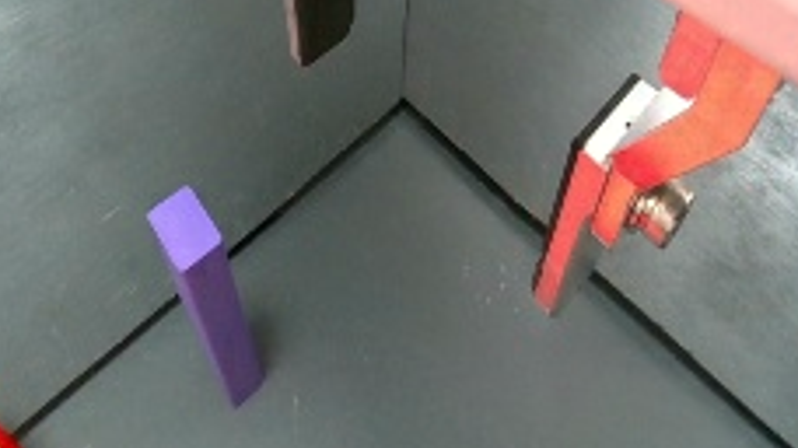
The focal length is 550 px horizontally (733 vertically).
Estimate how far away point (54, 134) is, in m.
0.296
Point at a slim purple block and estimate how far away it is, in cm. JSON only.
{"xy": [194, 246], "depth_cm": 23.3}
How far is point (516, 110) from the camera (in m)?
0.371
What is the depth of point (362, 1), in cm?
38.7
